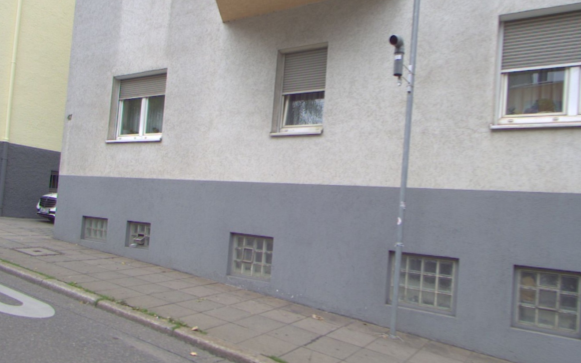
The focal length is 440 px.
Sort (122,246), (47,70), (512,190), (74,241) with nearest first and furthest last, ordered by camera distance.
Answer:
(512,190) → (122,246) → (74,241) → (47,70)

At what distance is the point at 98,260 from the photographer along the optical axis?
8249 millimetres

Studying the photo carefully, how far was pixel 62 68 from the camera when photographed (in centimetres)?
1458

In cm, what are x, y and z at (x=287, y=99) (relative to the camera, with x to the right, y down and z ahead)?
(-5, -131, 735)

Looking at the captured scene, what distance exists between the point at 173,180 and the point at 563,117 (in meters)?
6.26

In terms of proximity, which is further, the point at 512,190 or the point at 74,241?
the point at 74,241

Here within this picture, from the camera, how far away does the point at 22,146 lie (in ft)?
44.5

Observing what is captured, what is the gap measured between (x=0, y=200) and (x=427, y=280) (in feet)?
41.5

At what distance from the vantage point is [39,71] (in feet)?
46.0

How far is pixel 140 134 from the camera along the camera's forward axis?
29.7 feet

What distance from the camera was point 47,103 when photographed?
14.2 m

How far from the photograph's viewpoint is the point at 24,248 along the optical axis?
861 centimetres

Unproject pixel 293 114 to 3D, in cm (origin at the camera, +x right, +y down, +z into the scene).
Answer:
(6, -110, 746)

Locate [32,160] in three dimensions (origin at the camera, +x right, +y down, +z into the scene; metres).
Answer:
(-7.96, -0.60, 13.74)

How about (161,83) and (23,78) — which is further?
(23,78)

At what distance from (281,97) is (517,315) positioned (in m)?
4.59

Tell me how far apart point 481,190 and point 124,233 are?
6.70 meters

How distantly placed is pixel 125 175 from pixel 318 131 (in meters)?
4.37

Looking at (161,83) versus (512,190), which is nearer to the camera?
(512,190)

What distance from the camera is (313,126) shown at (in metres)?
6.86

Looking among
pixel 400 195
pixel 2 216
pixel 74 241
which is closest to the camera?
pixel 400 195

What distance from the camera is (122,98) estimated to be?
9.52 metres

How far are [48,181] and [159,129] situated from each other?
23.1 ft
